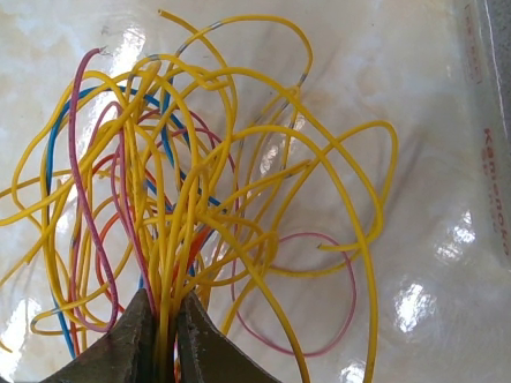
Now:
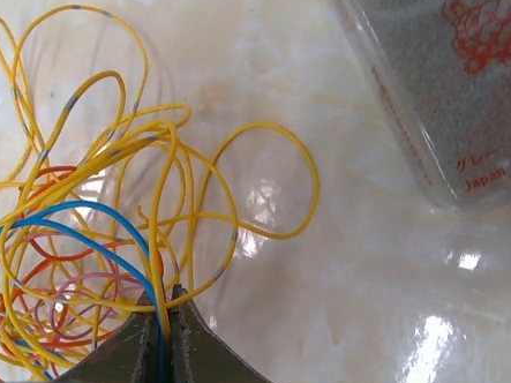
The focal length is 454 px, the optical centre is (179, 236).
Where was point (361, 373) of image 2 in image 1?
out of view
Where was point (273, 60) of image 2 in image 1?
[382, 84]
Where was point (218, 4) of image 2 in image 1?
[339, 8]
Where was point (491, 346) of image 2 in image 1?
out of view
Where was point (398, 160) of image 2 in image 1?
[478, 213]
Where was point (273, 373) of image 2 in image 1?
[308, 370]
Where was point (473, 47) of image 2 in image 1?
out of view
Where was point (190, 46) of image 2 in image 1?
[299, 48]
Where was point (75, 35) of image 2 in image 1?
[178, 5]
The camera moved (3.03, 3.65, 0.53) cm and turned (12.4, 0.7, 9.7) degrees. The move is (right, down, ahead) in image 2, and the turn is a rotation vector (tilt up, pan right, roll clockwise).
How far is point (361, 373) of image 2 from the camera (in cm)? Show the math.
Same point in image 1: out of view, so can't triangulate
Estimated depth: about 17.0 cm
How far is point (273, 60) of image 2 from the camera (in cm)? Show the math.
Same point in image 1: (382, 84)
Lens distortion: small
Without the rotation = (382, 84) rotated by (-12.4, -0.7, -9.7) degrees = (346, 158)
Parallax in y = 158 - 60 = 98 px
Pixels from centre = 158 - 236 = -78 px
Depth = (focal length * move down - pixels from centre * move ahead) / parallax = (454 * 3.65 - (-78) * 0.53) / 98 = (1657.1 - (-41.34)) / 98 = 1698.44 / 98 = 17.3 cm
